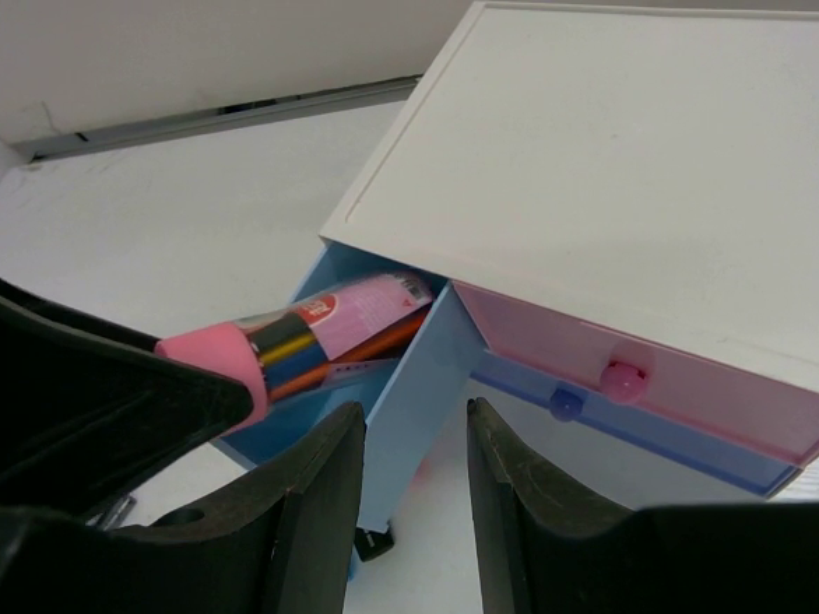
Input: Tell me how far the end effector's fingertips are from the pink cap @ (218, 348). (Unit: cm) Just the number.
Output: 8.7
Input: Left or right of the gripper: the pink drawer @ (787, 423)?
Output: right
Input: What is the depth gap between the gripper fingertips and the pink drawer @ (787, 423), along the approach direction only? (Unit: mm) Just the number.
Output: 23
